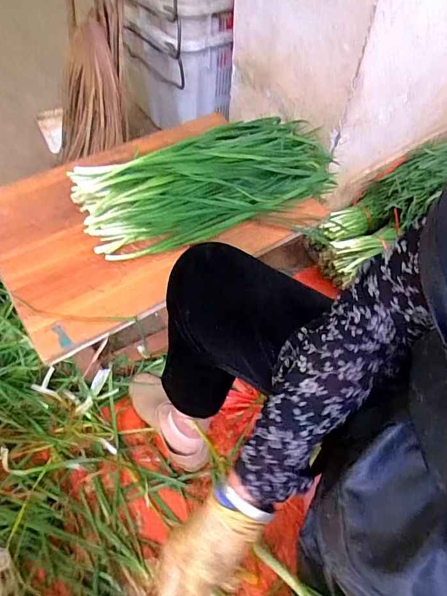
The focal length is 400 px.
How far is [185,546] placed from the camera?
1.151 ft

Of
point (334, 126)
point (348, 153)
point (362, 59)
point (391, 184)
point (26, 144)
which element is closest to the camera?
point (362, 59)

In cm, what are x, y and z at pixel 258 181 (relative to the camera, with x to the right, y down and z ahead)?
(6.2, -20.5, 69.2)

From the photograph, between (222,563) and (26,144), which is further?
(26,144)

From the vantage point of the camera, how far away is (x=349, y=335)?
1.123 ft

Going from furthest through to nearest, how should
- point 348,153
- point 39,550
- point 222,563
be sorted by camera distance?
point 348,153 > point 39,550 > point 222,563

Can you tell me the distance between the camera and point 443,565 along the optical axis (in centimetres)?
27.4

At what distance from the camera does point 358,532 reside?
317 mm

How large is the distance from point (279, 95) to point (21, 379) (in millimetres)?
780

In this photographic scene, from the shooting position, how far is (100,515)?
668 mm

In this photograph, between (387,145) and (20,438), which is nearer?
(20,438)

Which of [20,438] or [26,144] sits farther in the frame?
[26,144]

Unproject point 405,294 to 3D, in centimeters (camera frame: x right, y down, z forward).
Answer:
(13.4, -0.3, 29.1)

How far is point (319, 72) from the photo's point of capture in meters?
0.761

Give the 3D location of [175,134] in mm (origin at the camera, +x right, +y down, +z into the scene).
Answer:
(-100, -344, 832)

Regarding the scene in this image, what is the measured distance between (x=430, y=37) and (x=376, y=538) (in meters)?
0.878

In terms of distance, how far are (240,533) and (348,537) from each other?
0.091m

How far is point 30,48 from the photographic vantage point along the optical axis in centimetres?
131.1

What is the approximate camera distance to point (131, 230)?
64.2cm

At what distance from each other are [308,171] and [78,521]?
0.725m

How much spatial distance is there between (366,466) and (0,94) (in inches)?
57.23

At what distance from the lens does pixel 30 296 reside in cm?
58.9

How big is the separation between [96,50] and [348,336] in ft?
2.869
